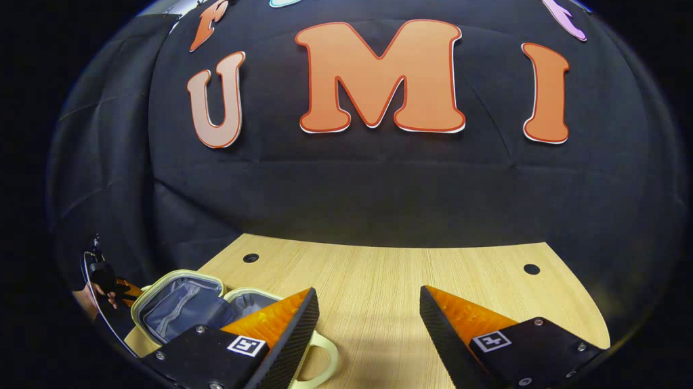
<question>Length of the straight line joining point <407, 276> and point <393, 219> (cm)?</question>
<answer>A string stretched from point <407, 276> to point <393, 219> would measure 17.3 centimetres.</answer>
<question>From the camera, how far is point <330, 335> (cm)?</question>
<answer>In this image, the depth of point <330, 335> is roughly 34.8 centimetres.</answer>
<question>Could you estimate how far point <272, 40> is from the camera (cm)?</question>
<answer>Point <272, 40> lies at roughly 39.4 centimetres from the camera.</answer>
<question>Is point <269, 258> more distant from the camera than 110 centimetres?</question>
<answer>no</answer>
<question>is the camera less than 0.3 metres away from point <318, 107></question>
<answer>no</answer>
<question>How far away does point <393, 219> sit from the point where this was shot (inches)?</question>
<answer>Point <393, 219> lies at roughly 22.0 inches from the camera.</answer>
